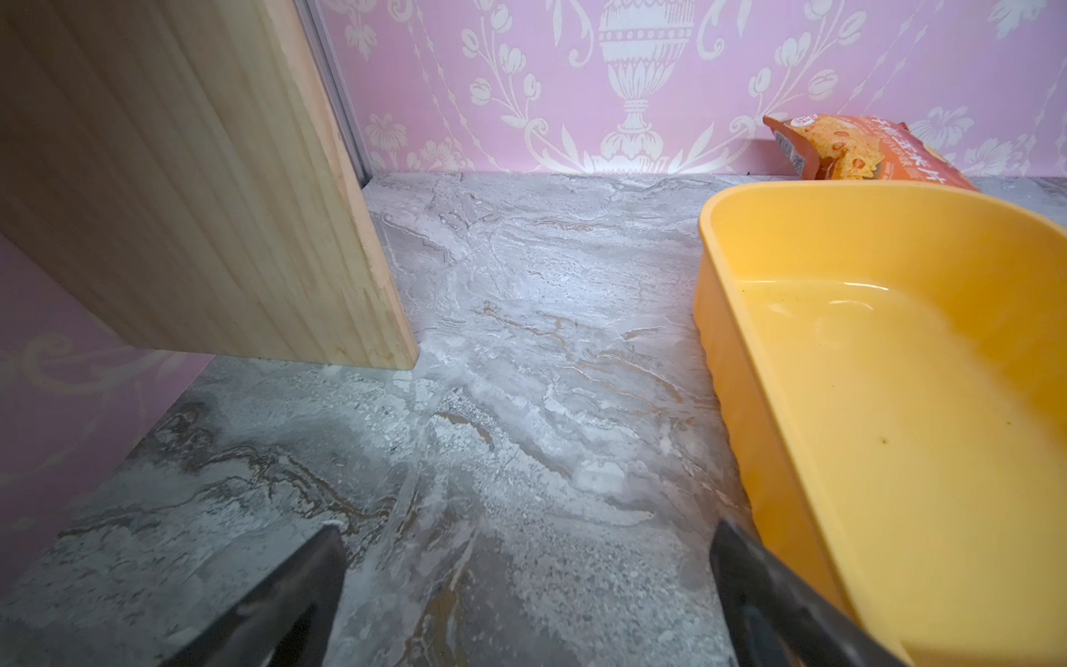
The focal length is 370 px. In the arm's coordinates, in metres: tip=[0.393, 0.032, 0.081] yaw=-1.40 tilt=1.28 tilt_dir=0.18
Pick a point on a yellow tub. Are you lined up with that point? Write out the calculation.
Yellow tub: at (879, 309)
Where the gripper would land if lowered vertically: (535, 609)
Error right in the image ~ 0.214 m
Error up in the image ~ 0.138 m
Image right, in the arm's axes = (cos(yaw), sin(yaw)) = (cos(-1.40), sin(-1.40)) = (0.170, -0.985)
Image up, in the arm's axes = (-sin(yaw), cos(yaw)) = (0.985, 0.170)
Move = error right * image right + error up * image up = 0.214 * (0.170, -0.985) + 0.138 * (0.985, 0.170) = (0.172, -0.187) m
New position = tip + move = (0.393, 0.032) + (0.172, -0.187) = (0.565, -0.155) m
Distance to move = sqrt(0.172**2 + (-0.187)**2) = 0.254 m
Lined up (within 0.02 m)? 0.254 >= 0.02, so no
